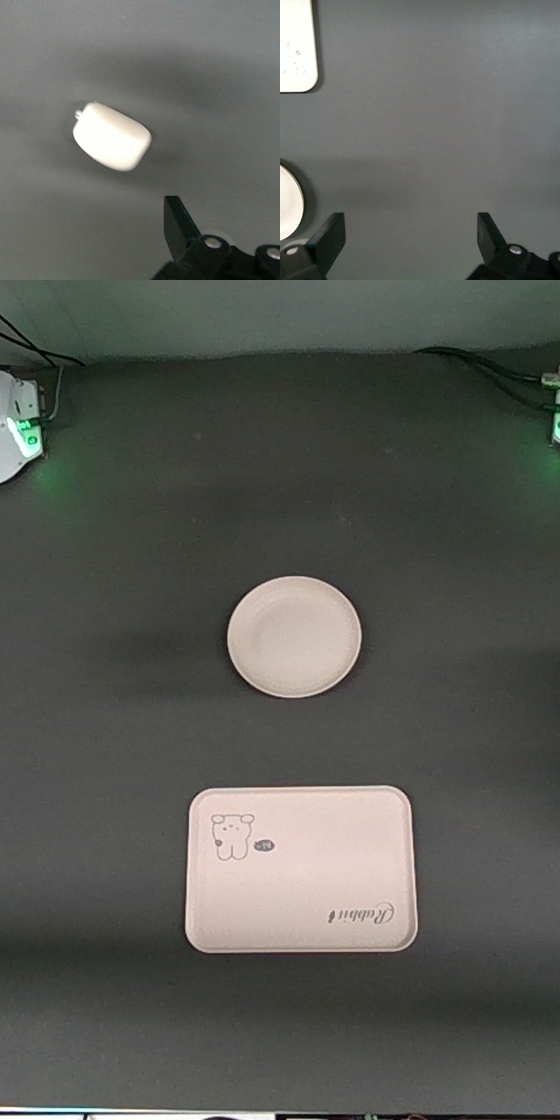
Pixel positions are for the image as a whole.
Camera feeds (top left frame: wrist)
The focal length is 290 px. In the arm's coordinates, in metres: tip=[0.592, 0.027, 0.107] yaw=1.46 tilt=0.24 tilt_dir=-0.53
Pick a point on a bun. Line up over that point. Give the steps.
Bun: pixel (113, 138)
Where the gripper would land: (96, 146)
Gap right in the image ≈ 0.014 m
Gap up in the image ≈ 0.007 m
Image right, in the arm's axes = (cos(yaw), sin(yaw)) = (cos(1.46), sin(1.46)) = (0.111, 0.994)
Image up, in the arm's axes = (-sin(yaw), cos(yaw)) = (-0.994, 0.111)
Move = gap right × image right + gap up × image up = 0.014 × (0.111, 0.994) + 0.007 × (-0.994, 0.111) = (-0.005, 0.015) m
New position = tip + move = (0.592, 0.027) + (-0.005, 0.015) = (0.587, 0.042) m
Length of the move = √((-0.005)² + 0.015²) = 0.016 m
Lined up already (within 0.02 m)? 0.016 < 0.02, so yes
